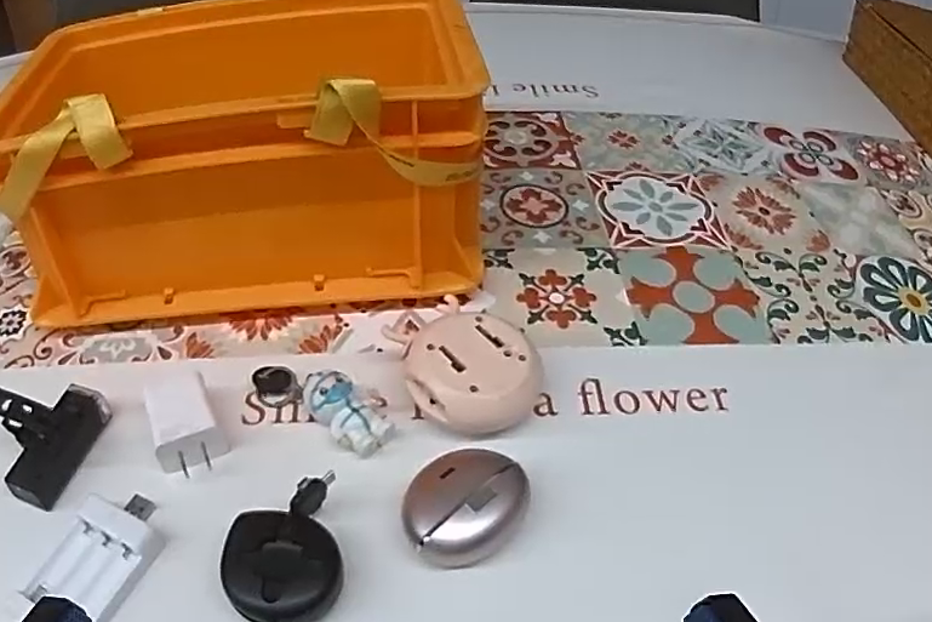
If the image is given a quarter turn clockwise, would the white plug charger at pixel (186, 422) end up above or below the black clip adapter?
Answer:
below
Would a negative result for the width of the silver oval case at pixel (464, 507) minus the width of the orange crate at pixel (244, 204) indicate a calculation mistake?
Answer:
no
If only a small saucer is free to put one down on, which would fit on it more easily, the silver oval case at pixel (464, 507) or the orange crate at pixel (244, 204)?
Answer:
the silver oval case
To line the black clip adapter up vertically with the white plug charger at pixel (186, 422) in the picture, must the black clip adapter slide to the right?
Answer:
yes
